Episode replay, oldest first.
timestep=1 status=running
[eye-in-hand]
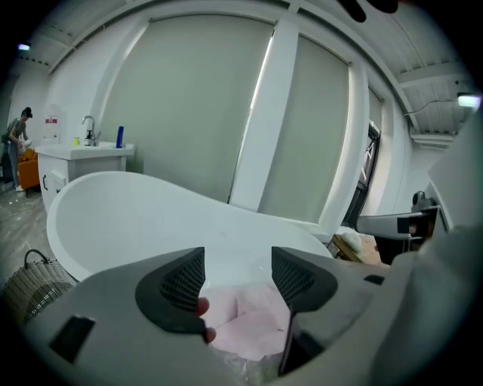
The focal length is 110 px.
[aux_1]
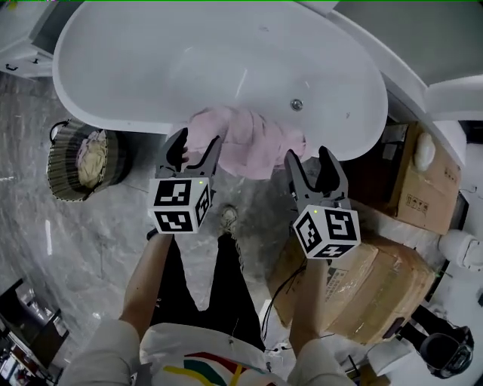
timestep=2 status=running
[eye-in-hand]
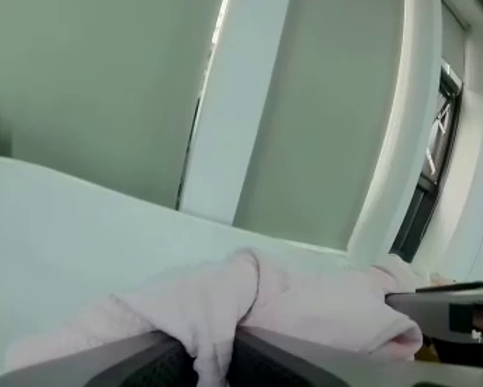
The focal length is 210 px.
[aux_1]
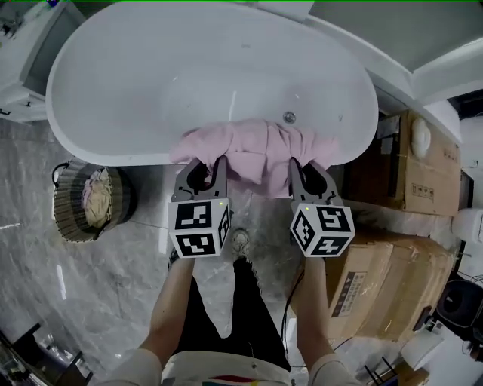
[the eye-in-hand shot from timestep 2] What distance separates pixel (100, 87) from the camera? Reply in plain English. It's about 71.8 cm away.
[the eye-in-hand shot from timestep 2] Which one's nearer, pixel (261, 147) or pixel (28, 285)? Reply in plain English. Pixel (28, 285) is closer to the camera.
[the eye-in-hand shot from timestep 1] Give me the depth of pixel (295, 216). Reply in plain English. Somewhere near 107.6 cm.
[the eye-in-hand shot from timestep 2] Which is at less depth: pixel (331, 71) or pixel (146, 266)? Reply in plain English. Pixel (146, 266) is closest.
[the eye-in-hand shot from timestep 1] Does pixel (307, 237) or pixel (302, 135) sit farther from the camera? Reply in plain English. My answer is pixel (302, 135).
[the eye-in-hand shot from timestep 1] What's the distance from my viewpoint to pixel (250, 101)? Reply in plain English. Depth: 76.3 cm.
